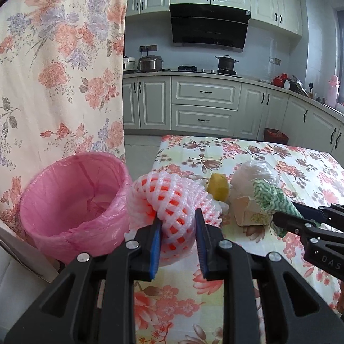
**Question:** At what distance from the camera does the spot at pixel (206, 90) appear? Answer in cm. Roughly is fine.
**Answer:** Its depth is about 154 centimetres.

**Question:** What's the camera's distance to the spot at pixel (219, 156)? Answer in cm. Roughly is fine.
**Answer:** Estimated at 47 centimetres.

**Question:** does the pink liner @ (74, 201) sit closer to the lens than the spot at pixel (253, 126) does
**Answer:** Yes.

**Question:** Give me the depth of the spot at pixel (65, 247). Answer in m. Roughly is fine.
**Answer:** It's about 0.17 metres away.

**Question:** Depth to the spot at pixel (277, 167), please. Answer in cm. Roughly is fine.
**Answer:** That's 42 centimetres.

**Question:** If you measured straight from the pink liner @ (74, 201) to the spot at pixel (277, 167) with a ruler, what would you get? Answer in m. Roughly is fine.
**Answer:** Close to 0.59 metres.

